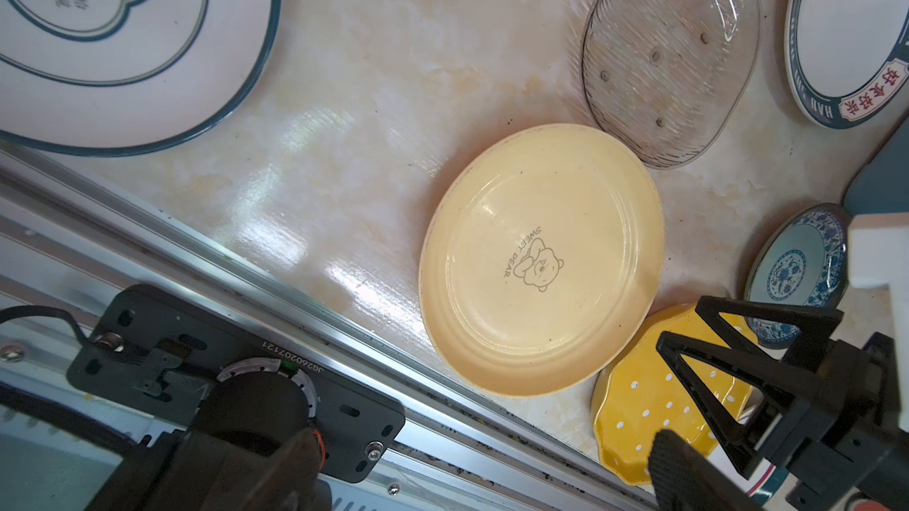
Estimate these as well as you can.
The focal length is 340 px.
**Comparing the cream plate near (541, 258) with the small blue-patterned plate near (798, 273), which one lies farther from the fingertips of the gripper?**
small blue-patterned plate

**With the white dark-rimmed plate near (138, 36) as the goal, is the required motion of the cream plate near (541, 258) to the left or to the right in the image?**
left

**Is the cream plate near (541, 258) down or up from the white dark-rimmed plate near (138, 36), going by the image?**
down

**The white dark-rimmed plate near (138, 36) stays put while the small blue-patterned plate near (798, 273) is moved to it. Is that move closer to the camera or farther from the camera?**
closer

